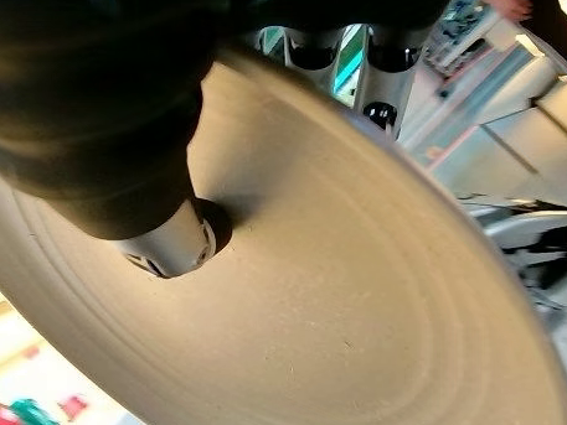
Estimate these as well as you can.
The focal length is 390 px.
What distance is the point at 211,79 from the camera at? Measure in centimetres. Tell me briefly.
The distance between the lens and the point at 211,79 is 8.2 cm.
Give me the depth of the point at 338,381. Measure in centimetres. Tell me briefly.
The camera sees the point at 338,381 at a depth of 13.8 cm.
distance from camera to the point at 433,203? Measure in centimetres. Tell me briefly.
Along the camera's viewing axis, the point at 433,203 is 7.3 cm out.
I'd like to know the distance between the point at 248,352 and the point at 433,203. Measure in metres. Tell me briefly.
The real-world distance between the point at 248,352 and the point at 433,203 is approximately 0.108 m.
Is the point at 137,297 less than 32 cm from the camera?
yes
